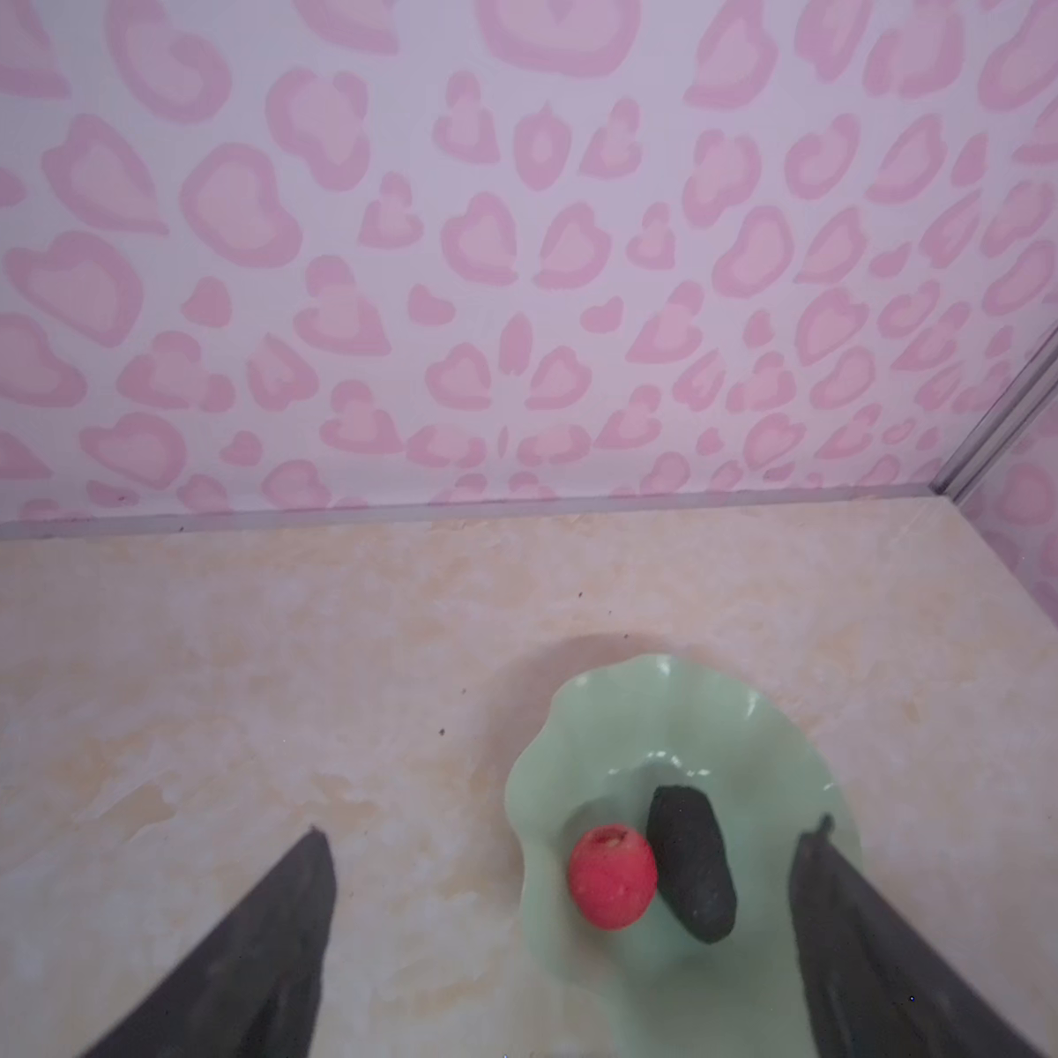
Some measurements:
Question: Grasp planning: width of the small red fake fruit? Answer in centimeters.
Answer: Roughly 5.3 cm

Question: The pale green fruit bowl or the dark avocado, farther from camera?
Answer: The pale green fruit bowl

